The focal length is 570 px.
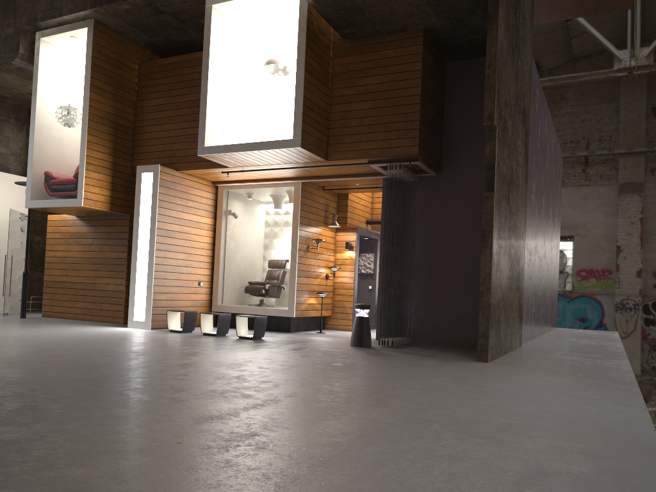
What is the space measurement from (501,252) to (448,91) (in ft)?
11.4

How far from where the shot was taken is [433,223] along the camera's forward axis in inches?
400

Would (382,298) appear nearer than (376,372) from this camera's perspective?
No

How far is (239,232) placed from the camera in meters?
12.6

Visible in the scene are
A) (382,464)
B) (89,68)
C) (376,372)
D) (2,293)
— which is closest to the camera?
(382,464)

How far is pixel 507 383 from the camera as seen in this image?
19.3ft

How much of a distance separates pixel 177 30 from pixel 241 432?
31.9 ft

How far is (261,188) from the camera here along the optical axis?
38.5ft

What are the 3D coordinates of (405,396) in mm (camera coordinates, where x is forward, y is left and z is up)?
(4867, -668, -1045)

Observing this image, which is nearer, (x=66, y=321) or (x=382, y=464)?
(x=382, y=464)

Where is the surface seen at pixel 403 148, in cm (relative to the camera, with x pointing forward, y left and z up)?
(899, -119, 200)

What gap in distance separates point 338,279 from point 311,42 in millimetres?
5320

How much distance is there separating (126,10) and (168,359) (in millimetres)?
7048

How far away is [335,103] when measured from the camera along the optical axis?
957 cm

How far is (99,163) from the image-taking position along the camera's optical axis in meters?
10.8

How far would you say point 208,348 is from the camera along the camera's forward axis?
7.88 meters

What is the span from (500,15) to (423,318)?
5.00 m

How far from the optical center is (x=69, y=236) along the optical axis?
1227 centimetres

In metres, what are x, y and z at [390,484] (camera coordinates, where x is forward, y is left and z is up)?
(2.59, -0.29, -0.96)

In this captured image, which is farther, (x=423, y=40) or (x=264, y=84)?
(x=264, y=84)

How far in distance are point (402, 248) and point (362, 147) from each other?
179cm

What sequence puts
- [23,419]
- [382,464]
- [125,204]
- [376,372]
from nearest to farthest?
[382,464] → [23,419] → [376,372] → [125,204]

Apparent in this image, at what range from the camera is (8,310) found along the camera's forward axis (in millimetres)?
12318
